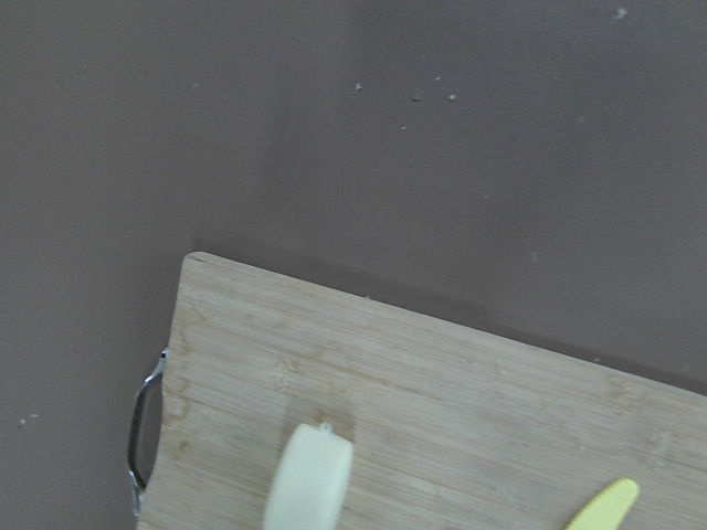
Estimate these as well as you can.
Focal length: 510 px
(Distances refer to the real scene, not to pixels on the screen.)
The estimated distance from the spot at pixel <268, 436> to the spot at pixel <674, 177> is 26 centimetres.
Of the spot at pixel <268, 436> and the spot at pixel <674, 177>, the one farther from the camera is the spot at pixel <268, 436>.
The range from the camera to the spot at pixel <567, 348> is 28 centimetres.
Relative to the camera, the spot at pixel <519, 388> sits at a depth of 27 centimetres.
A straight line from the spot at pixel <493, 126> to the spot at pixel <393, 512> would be 22 centimetres long.
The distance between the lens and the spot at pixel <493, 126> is 27 centimetres.
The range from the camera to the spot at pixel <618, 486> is 26 centimetres.
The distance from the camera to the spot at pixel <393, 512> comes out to 29 centimetres.
